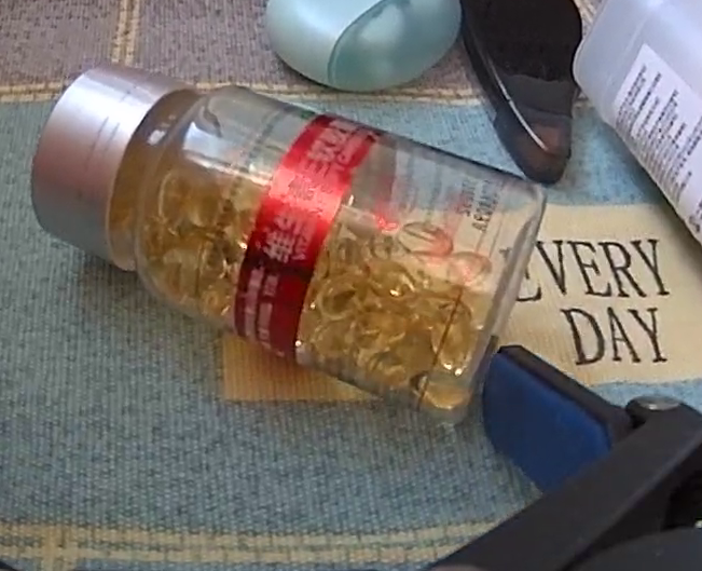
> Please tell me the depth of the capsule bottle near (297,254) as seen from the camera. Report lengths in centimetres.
13.4
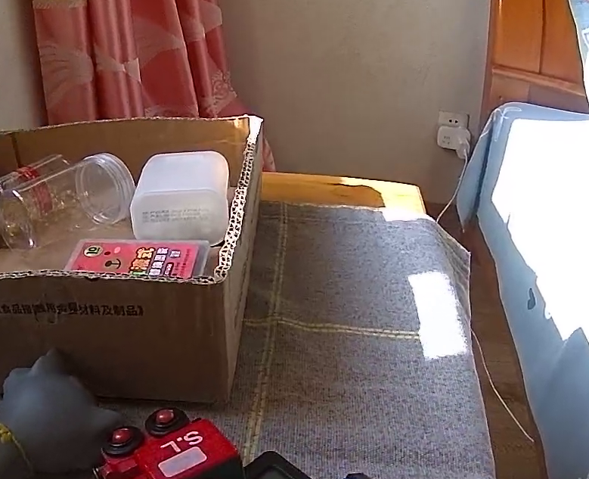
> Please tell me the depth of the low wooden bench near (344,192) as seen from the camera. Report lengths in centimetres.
50.8
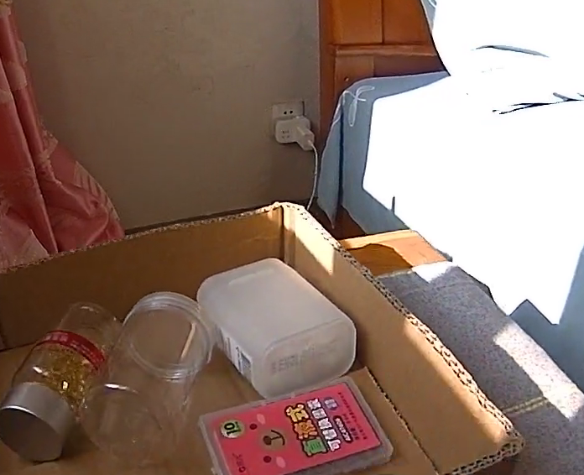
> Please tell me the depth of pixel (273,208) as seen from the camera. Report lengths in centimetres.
43.4
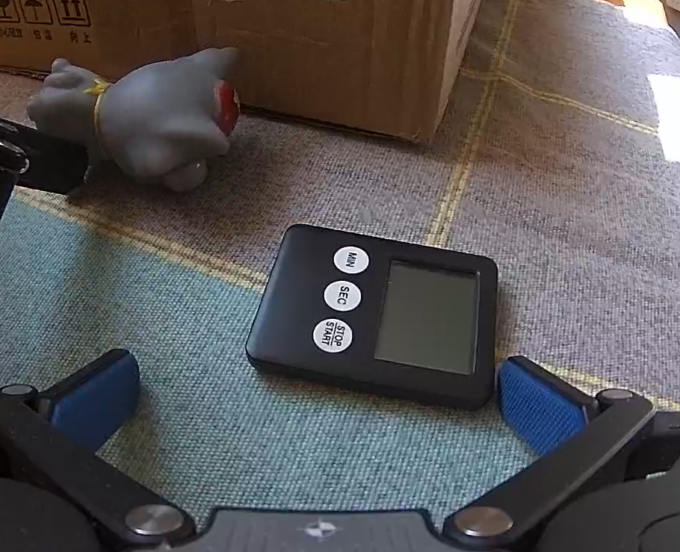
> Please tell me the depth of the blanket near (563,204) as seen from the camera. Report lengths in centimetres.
20.5
